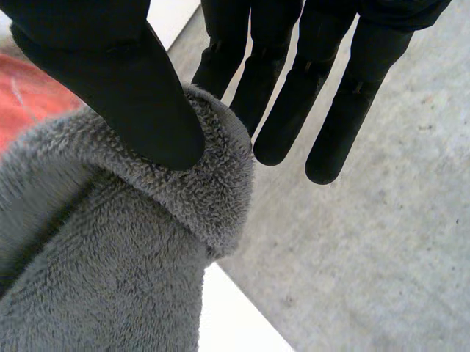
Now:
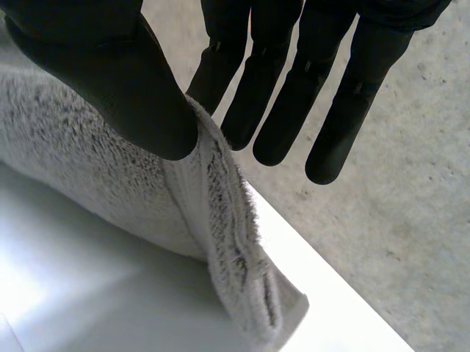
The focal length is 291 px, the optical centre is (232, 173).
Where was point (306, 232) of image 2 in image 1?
[293, 339]
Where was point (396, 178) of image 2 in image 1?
[370, 291]
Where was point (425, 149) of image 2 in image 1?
[393, 266]
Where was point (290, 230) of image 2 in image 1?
[277, 339]
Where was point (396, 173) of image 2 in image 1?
[370, 286]
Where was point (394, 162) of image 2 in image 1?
[367, 276]
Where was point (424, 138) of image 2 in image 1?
[391, 256]
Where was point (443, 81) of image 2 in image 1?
[401, 207]
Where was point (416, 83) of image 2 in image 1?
[379, 207]
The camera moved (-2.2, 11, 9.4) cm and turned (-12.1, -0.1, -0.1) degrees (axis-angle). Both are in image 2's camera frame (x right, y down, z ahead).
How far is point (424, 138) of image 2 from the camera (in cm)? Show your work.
Match in image 1: (391, 256)
Lens distortion: small
Corrected for the turn = (391, 256) rotated by (12.1, 0.1, 0.1) degrees = (386, 193)
Parallax in y = 193 - 138 = 55 px
Pixels from centre = 193 - 173 = 20 px
Depth = (focal length * move down - pixels from centre * move ahead) / parallax = (291 * 11 - 20 * 9.4) / 55 = (3201 - 188) / 55 = 3013 / 55 = 54.8 cm
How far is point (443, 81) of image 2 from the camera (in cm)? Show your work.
Match in image 1: (401, 207)
Lens distortion: small
Corrected for the turn = (401, 207) rotated by (12.1, 0.1, 0.1) degrees = (401, 146)
Parallax in y = 146 - 81 = 65 px
Pixels from centre = 146 - 173 = -27 px
Depth = (focal length * move down - pixels from centre * move ahead) / parallax = (291 * 11 - (-27) * 9.4) / 65 = (3201 - (-253.8)) / 65 = 3454.8 / 65 = 53.2 cm
